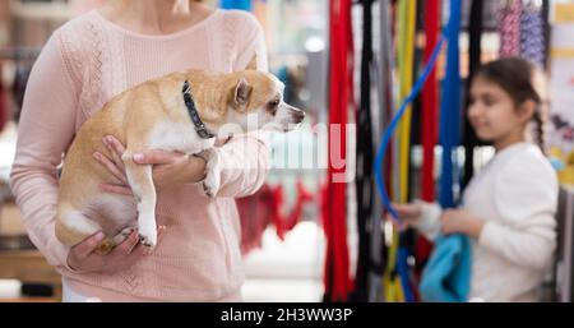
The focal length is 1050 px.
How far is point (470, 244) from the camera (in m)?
2.492
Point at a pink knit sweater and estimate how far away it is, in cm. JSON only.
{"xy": [183, 211], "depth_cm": 196.0}
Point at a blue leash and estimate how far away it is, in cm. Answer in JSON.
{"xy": [396, 123], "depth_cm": 256.0}
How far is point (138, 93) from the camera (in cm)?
183.8
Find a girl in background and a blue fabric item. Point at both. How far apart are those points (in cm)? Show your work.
Girl in background: at (504, 188), depth ≈ 241.5 cm
Blue fabric item: at (448, 271), depth ≈ 249.8 cm
Difference in the image plane ≈ 23.0 cm
Depth difference = 249.8 - 241.5 = 8.3 cm
Distance = √(difference in the image plane² + depth difference²) = √(23.0² + 8.3²) = 24.5 cm
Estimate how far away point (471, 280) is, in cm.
246.9
